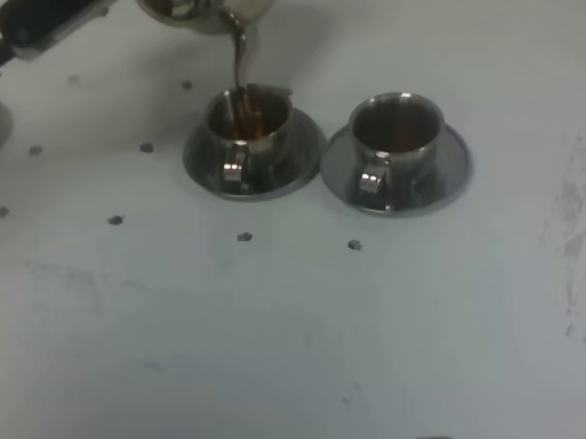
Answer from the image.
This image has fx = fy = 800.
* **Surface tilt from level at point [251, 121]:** 43°
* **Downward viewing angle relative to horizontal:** 45°
